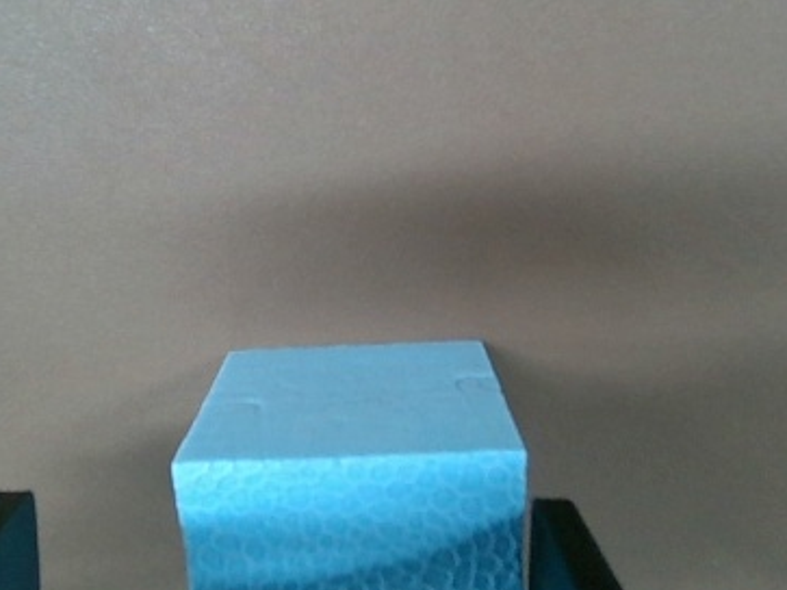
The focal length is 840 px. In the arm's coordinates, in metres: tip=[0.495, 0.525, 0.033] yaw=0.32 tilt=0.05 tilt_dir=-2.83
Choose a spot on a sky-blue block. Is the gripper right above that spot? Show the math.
Sky-blue block: at (352, 478)
Where the gripper would land: (290, 515)
Offset right in the image ≈ 0.013 m
Offset up in the image ≈ 0.020 m
Image right, in the arm's axes = (cos(yaw), sin(yaw)) = (cos(0.32), sin(0.32)) = (0.949, 0.315)
Image up, in the arm's axes = (-sin(yaw), cos(yaw)) = (-0.315, 0.949)
Move = offset right × image right + offset up × image up = 0.013 × (0.949, 0.315) + 0.020 × (-0.315, 0.949) = (0.006, 0.023) m
Goal = tip + move = (0.495, 0.525) + (0.006, 0.023) = (0.501, 0.548) m
Distance to move = √(0.006² + 0.023²) = 0.024 m
Lined up (within 0.02 m)? 0.024 ≥ 0.02, so no
